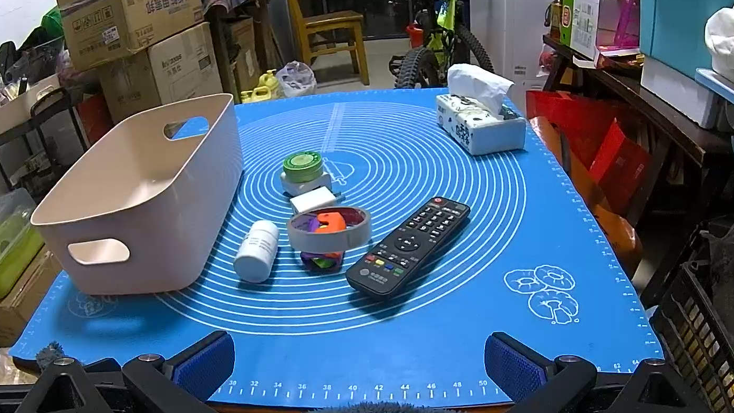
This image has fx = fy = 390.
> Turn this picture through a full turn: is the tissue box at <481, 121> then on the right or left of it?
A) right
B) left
A) right
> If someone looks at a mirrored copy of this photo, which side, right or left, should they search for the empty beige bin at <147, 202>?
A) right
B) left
A) right
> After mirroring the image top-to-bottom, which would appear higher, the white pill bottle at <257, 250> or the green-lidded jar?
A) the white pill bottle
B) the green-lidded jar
A) the white pill bottle
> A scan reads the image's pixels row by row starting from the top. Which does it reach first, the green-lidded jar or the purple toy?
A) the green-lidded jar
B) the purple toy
A) the green-lidded jar
